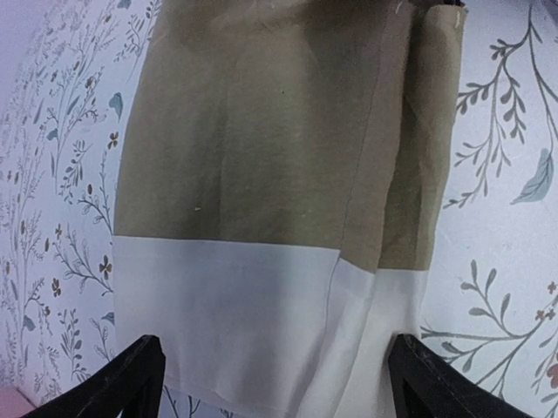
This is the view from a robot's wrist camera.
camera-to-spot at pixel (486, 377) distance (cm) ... 8
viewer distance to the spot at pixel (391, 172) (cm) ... 10
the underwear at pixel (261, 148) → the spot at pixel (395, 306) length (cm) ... 8
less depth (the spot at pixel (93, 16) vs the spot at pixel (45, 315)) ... spot at pixel (45, 315)
